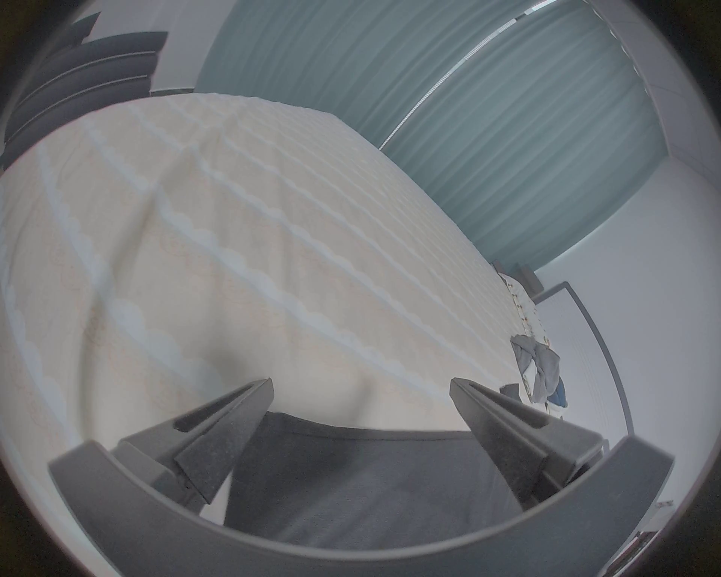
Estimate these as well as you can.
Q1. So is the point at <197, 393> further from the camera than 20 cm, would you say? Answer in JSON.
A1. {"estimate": false}

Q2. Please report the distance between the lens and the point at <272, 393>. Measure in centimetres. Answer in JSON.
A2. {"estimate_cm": 9.4}

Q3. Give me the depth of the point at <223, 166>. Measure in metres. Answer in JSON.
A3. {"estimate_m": 0.171}

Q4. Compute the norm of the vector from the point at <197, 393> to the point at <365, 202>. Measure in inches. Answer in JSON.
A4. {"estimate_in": 14.0}

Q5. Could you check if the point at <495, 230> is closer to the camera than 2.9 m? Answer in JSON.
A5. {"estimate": true}

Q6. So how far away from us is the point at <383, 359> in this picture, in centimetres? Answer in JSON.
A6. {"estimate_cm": 17.3}

